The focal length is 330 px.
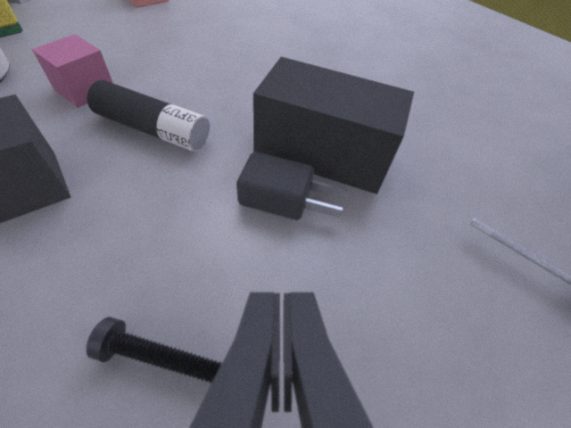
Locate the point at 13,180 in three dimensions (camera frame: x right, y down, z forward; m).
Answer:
(-0.120, -0.015, 0.146)

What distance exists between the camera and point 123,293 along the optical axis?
141 mm

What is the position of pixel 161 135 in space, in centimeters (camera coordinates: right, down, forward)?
(-7.0, -4.5, 18.6)

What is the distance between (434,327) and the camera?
0.142 meters

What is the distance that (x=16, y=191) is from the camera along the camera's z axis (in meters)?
0.151

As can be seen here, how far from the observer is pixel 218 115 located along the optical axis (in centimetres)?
21.6

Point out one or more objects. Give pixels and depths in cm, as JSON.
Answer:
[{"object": "block", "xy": [330, 122], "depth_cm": 16.0}, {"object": "bolt", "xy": [145, 351], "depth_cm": 11.8}, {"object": "cube", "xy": [72, 67], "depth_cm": 19.5}, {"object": "battery", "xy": [149, 115], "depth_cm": 18.3}, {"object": "charger", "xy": [283, 187], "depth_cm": 15.7}]

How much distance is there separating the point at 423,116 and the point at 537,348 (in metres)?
0.155

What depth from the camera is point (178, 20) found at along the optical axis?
287 mm

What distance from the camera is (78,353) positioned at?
0.126 m

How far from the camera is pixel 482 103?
0.803 feet

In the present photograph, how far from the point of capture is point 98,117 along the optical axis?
207 millimetres

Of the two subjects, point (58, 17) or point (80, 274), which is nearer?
point (80, 274)

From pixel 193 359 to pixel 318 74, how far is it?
0.148 m

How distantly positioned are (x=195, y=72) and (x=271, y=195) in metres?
0.141

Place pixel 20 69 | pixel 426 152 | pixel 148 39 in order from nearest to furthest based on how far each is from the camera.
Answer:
1. pixel 426 152
2. pixel 20 69
3. pixel 148 39

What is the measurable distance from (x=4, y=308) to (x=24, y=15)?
267mm

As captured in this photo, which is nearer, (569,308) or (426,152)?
(569,308)
